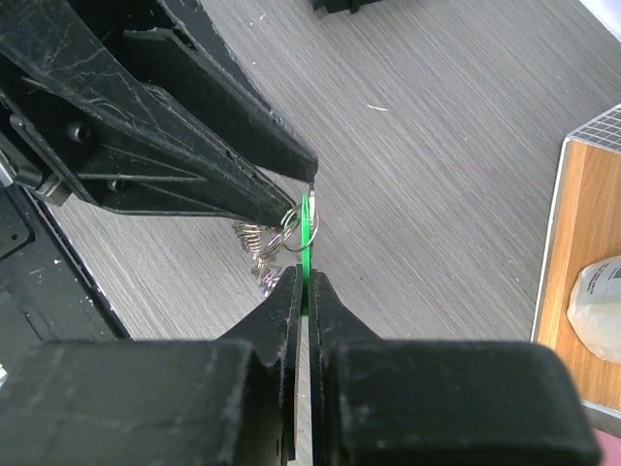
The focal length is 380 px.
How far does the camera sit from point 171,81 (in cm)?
14.2

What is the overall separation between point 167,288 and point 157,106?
1.038 feet

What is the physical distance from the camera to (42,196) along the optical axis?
0.145 m

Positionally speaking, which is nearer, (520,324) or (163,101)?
(163,101)

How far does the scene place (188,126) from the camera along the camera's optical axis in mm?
125

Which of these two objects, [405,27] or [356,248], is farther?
[405,27]

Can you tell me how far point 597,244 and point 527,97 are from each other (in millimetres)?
196

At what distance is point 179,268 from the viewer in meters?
0.406

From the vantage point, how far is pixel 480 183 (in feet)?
1.463

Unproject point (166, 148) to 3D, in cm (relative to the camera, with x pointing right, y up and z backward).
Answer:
(-4.7, 2.7, -12.2)

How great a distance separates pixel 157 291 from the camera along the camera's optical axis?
399mm

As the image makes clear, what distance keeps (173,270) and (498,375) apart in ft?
1.337

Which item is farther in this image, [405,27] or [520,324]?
[405,27]

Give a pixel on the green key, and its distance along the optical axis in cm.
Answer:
(307, 233), 13.2 cm

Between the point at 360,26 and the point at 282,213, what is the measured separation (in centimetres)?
42.0

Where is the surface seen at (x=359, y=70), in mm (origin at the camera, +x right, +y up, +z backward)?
(58, 199, -465)

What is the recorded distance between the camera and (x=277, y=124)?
0.150m

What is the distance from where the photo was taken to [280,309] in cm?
10.1
